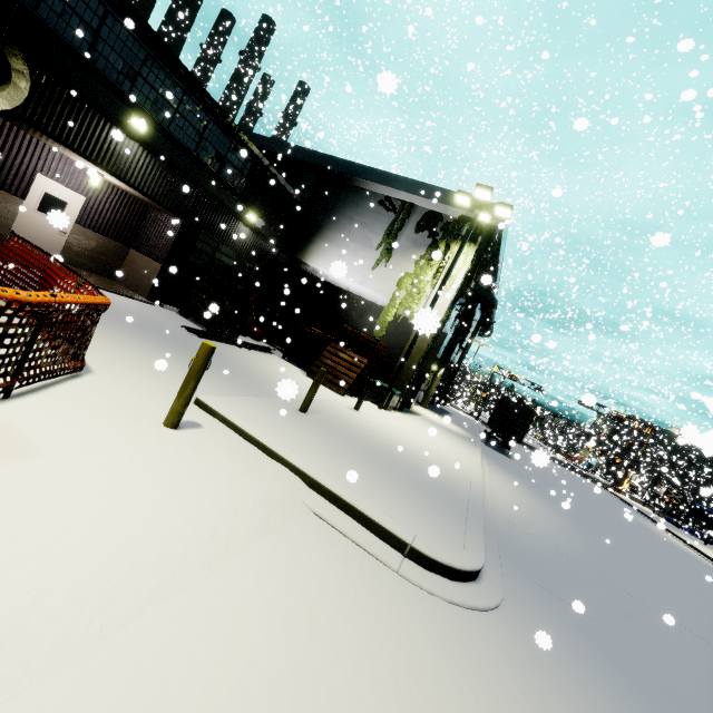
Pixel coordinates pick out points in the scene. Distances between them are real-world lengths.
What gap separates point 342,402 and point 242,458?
293 inches

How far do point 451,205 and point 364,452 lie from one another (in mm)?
13673

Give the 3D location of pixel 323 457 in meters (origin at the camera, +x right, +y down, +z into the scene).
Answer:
(-0.59, 1.81, 6.39)

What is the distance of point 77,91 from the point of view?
31.9 ft

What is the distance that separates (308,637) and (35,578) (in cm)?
200

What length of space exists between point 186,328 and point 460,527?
10.3m

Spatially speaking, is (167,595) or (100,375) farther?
(100,375)

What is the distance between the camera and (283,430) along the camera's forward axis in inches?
266

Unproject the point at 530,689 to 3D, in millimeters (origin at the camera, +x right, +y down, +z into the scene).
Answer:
(1786, 3407, 3652)

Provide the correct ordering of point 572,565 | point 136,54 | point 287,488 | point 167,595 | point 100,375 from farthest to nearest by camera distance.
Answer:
1. point 136,54
2. point 572,565
3. point 100,375
4. point 287,488
5. point 167,595

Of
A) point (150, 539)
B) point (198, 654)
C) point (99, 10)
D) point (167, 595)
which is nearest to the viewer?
point (198, 654)

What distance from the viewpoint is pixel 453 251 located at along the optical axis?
56.2 ft

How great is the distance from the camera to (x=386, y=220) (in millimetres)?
19031

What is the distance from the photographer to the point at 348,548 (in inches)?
177

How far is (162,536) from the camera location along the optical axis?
3.08 meters

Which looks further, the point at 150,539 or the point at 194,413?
the point at 194,413

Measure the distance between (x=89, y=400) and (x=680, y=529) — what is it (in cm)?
4733

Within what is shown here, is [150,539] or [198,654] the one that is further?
[150,539]

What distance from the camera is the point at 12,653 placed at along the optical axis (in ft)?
6.29

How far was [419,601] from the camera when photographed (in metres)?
4.14

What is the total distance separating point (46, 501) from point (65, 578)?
0.80 m

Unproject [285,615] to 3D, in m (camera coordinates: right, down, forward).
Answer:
(-0.61, 2.22, 3.05)

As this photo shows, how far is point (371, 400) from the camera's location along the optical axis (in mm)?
15992
